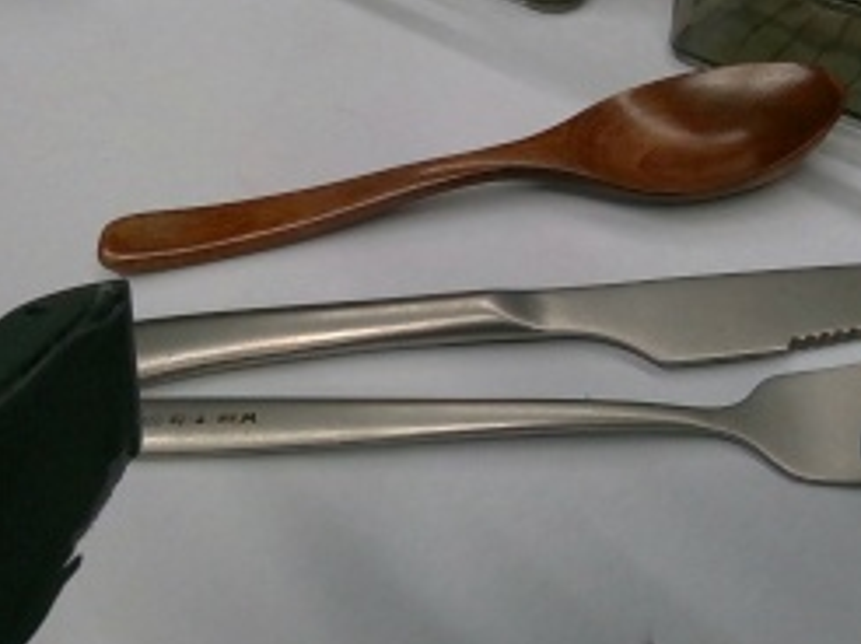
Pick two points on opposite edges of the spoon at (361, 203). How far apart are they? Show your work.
Physical size ≈ 18.0 cm
Endpoints: (99, 256), (840, 108)
Size in pixels = √((840 - 99)² + (256 - 108)²) = 756 px
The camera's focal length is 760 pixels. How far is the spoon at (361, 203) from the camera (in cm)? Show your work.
Distance = focal length × physical size / size in pixels = 760 × 18.0 / 756 = 18.1 cm
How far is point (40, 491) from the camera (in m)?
0.07
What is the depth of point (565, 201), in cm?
18.7
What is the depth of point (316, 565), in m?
0.14
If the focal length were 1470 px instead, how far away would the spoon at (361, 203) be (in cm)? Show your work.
Distance = focal length × physical size / size in pixels = 1470 × 18.0 / 756 = 35.0 cm
